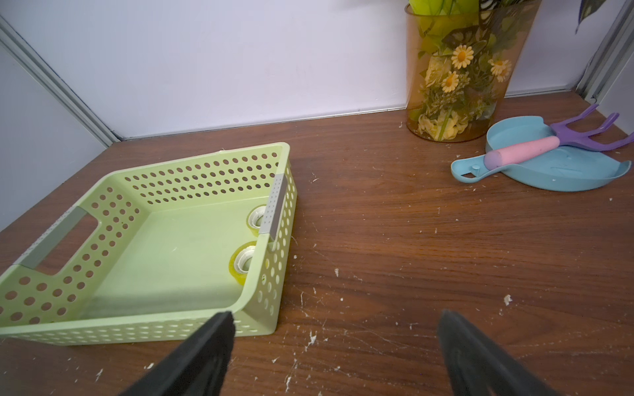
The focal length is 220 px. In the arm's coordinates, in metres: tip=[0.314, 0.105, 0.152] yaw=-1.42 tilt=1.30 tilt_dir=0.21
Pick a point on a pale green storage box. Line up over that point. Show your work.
Pale green storage box: pixel (150, 277)
Going straight down, the gripper lands at: (368, 391)
Offset right in the image ≈ -0.283 m
Offset up in the image ≈ 0.122 m
Image right, in the arm's axes = (cos(yaw), sin(yaw)) = (cos(-1.42), sin(-1.42)) = (0.150, -0.989)
Image up, in the arm's axes = (-sin(yaw), cos(yaw)) = (0.989, 0.150)
Move = offset right * image right + offset up * image up = -0.283 * (0.150, -0.989) + 0.122 * (0.989, 0.150) = (0.078, 0.298) m
Goal = tip + move = (0.314, 0.105) + (0.078, 0.298) = (0.392, 0.403) m
Distance to move = sqrt(0.078^2 + 0.298^2) = 0.308 m
Lined up already (within 0.02 m)? 0.308 >= 0.02, so no
